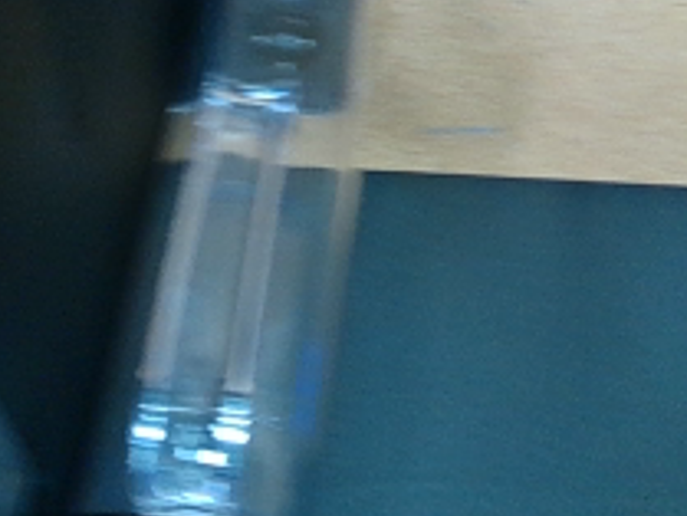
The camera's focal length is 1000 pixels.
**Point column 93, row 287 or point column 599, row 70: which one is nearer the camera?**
point column 93, row 287

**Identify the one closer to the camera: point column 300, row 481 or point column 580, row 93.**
point column 300, row 481

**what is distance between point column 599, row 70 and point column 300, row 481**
roughly 30.9 centimetres

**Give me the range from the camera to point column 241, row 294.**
roughly 29.6 centimetres

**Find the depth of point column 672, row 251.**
roughly 59.9 centimetres

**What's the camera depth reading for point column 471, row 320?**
roughly 57.8 centimetres

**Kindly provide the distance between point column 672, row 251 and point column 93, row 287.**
roughly 39.6 centimetres

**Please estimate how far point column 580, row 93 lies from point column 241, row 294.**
roughly 31.3 centimetres

